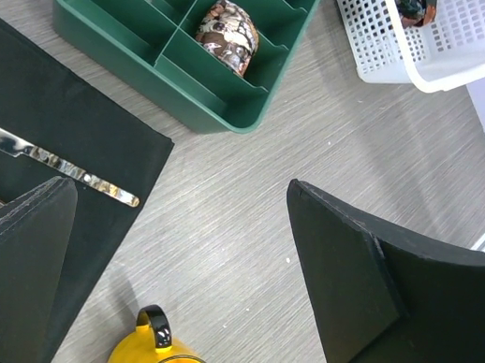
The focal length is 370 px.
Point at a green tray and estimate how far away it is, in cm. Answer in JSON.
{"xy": [141, 3], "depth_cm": 35.4}
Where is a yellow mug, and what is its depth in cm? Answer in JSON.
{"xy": [149, 344], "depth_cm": 32.3}
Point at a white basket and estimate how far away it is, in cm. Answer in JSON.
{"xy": [436, 56], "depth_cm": 63.0}
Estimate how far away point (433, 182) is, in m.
0.605
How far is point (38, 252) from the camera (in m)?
0.111
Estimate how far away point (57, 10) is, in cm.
31.8
